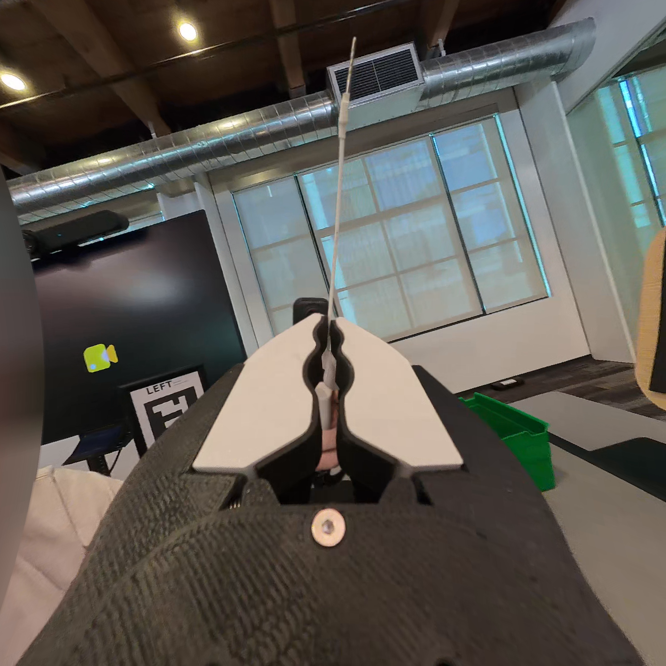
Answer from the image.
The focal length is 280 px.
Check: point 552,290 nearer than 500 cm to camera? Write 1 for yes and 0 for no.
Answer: 1
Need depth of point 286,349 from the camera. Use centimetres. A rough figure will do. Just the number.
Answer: 10
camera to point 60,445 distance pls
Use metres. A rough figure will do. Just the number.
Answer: 2.06
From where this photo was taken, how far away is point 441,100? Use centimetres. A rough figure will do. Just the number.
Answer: 237
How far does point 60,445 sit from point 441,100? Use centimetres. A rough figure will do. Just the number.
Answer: 406
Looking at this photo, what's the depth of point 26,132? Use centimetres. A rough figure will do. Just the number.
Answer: 241
